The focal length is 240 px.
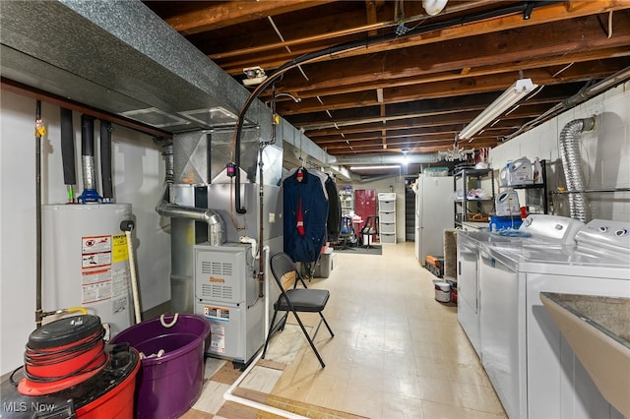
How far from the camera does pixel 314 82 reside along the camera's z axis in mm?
2207

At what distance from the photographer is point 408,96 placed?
2521 mm

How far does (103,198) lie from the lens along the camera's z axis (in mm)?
2066

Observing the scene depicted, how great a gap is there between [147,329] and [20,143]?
1630mm

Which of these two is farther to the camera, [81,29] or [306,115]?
[306,115]

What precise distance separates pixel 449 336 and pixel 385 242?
5687mm

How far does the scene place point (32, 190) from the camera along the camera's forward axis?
178 centimetres

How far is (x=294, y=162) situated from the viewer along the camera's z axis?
434 centimetres

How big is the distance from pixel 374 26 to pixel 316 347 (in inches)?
101

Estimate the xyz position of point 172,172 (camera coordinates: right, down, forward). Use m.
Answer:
(-1.54, -0.40, 2.59)

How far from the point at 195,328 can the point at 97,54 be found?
73.5 inches

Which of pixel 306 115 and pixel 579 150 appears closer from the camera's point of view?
pixel 579 150

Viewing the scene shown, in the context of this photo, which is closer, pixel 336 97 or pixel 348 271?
pixel 336 97

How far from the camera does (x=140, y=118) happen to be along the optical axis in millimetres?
2188

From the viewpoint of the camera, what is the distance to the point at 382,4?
1.46 meters

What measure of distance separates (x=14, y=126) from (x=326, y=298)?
8.75 ft

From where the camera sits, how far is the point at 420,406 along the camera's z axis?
5.18ft

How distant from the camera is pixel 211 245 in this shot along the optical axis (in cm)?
208

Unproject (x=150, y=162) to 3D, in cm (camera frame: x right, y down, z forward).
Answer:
(-186, -53, 270)

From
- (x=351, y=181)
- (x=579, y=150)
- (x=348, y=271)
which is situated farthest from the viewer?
(x=351, y=181)

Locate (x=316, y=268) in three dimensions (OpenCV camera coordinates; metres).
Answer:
(0.03, 1.07, 4.37)

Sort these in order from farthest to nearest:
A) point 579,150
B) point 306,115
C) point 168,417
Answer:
1. point 306,115
2. point 579,150
3. point 168,417

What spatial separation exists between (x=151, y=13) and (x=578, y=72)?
3.31 m
